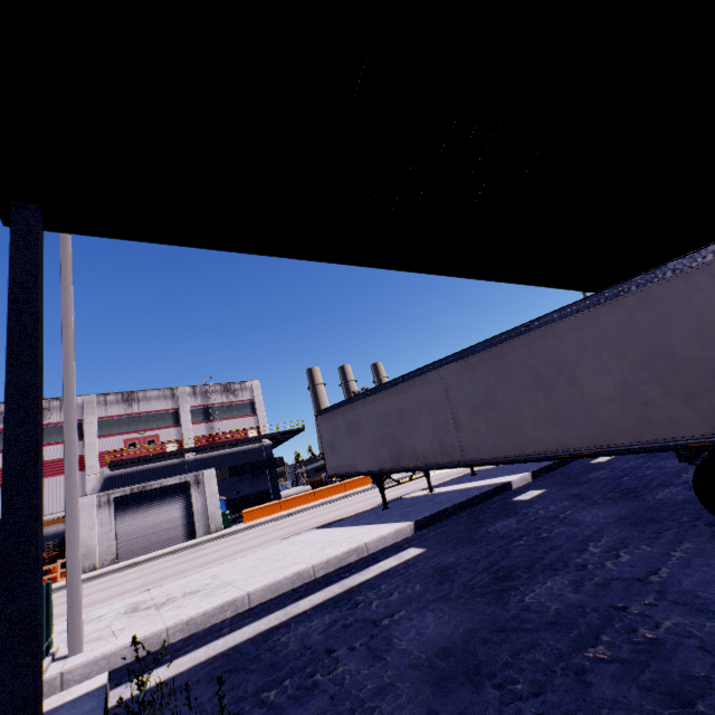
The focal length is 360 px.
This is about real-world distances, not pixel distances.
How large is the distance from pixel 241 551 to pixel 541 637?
43.2ft

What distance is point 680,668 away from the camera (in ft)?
10.0

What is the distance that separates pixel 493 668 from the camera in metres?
3.60

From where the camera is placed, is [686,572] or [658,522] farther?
[658,522]

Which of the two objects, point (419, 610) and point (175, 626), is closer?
point (419, 610)

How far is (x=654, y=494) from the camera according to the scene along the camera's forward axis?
7.82 m

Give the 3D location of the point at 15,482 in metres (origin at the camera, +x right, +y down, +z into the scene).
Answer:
(-3.12, 1.13, 3.26)

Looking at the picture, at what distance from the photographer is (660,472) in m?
9.54

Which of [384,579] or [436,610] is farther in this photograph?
[384,579]

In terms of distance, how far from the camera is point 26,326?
3760 millimetres

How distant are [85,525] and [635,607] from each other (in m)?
30.7

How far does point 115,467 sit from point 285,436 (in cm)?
1658

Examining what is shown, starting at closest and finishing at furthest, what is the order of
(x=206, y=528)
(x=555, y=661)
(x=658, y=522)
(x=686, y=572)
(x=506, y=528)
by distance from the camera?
1. (x=555, y=661)
2. (x=686, y=572)
3. (x=658, y=522)
4. (x=506, y=528)
5. (x=206, y=528)

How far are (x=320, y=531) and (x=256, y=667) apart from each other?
272 inches

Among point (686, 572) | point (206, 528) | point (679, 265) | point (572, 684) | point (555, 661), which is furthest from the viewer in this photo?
point (206, 528)

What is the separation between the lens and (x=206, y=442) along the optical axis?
3769 cm

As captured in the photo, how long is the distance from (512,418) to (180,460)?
36.2m

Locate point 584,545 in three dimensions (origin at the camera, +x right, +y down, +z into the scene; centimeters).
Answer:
(383, 317, 602)

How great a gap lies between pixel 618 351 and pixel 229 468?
36905mm

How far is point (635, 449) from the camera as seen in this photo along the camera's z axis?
609 centimetres

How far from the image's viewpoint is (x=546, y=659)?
3543 millimetres

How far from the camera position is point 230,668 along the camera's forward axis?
481 centimetres

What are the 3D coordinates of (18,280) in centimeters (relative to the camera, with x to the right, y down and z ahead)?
(-368, -83, 388)
